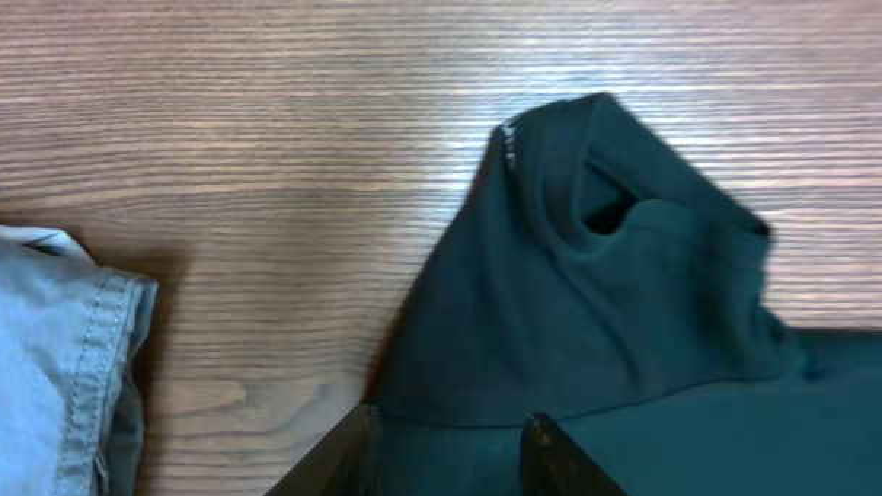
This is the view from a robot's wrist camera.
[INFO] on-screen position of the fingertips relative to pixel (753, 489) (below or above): Above.
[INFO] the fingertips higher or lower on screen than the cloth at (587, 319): Lower.
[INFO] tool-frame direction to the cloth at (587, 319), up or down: Down.
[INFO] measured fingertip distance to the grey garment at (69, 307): 5.6 inches.
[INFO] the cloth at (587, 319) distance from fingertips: 5.3 inches.
